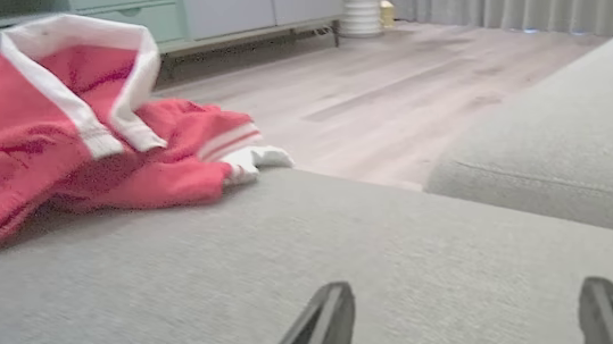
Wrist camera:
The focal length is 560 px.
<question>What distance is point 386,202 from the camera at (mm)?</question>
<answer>402 mm.</answer>
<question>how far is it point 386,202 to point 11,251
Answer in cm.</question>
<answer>22.7 cm.</answer>
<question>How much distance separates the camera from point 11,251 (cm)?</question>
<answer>37.7 cm.</answer>
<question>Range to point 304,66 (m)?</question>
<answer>2.855 m.</answer>
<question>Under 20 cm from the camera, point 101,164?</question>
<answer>No.</answer>
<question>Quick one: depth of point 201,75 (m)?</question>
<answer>2.768 m.</answer>
